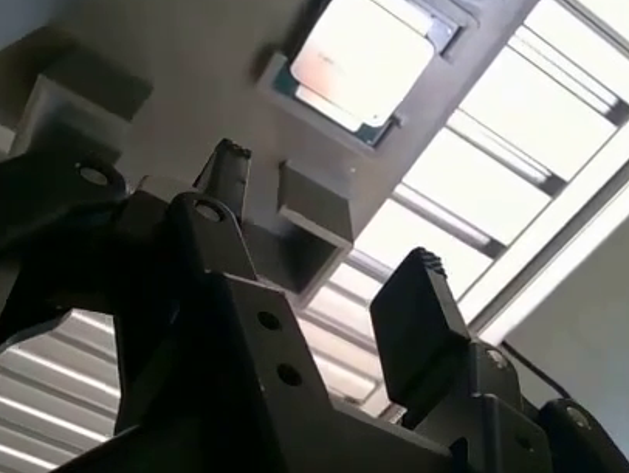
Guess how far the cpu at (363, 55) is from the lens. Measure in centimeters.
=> about 22.3 cm
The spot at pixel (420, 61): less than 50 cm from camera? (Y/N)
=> Y
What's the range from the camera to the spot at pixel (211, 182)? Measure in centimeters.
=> about 12.8 cm
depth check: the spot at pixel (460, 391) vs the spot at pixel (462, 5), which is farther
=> the spot at pixel (462, 5)
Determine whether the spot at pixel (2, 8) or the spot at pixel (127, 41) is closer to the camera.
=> the spot at pixel (2, 8)
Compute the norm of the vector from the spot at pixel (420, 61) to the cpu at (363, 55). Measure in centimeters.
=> about 2.1 cm
